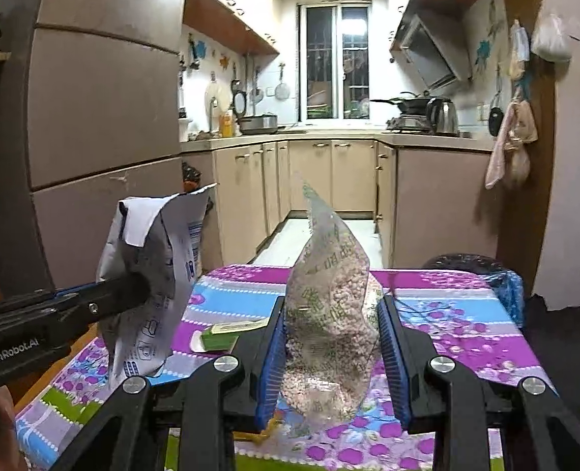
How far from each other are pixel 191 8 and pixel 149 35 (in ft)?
3.73

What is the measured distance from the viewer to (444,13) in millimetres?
1419

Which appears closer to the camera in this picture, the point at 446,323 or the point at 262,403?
the point at 262,403

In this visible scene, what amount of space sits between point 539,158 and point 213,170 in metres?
1.38

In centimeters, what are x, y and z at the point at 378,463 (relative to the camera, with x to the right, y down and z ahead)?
(7.5, 21.8, 23.0)

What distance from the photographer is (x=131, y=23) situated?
0.62 metres

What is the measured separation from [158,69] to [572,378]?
1.53 meters

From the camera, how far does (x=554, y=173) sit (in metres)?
0.81

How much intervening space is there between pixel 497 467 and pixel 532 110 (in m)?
1.17

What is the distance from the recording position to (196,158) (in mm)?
1392

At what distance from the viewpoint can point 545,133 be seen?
0.79 m

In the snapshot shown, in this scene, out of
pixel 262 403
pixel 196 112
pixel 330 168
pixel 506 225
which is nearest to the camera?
pixel 262 403

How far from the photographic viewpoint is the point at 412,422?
0.200 ft

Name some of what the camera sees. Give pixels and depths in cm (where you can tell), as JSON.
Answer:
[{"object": "black-lined bin", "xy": [468, 264]}, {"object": "fridge", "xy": [96, 101], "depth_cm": 59.8}]

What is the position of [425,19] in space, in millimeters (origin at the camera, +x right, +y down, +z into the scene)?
(774, -1326, 1436)

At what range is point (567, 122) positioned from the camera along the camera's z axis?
0.73 m

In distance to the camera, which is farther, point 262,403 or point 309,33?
point 309,33

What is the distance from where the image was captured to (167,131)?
902 mm
